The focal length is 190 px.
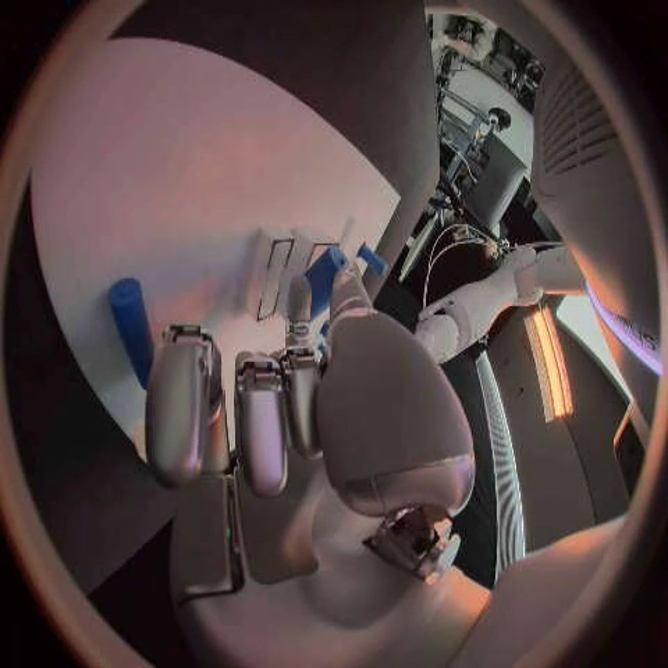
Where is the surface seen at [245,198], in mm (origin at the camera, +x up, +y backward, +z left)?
(58, -85, 45)

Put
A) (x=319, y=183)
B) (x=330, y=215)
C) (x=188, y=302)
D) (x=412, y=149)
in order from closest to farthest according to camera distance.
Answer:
(x=188, y=302)
(x=319, y=183)
(x=330, y=215)
(x=412, y=149)

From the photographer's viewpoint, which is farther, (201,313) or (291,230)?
(291,230)

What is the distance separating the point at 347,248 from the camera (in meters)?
0.224

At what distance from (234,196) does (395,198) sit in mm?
278

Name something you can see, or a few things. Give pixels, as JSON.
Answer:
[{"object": "blue cylinder", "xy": [128, 322]}]

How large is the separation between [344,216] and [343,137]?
72 mm

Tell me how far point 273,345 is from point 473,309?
0.411m

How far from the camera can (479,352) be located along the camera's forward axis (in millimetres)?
2595

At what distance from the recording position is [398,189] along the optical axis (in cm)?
26.1

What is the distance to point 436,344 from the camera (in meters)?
0.353

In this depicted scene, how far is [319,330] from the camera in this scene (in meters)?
0.308

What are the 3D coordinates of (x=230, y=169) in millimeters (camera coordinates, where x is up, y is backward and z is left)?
(62, -68, 47)

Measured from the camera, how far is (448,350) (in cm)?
35.2

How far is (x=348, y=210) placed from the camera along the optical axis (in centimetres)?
17.9

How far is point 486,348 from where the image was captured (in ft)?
8.332

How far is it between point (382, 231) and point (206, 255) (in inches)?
11.39

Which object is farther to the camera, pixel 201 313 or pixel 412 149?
pixel 412 149
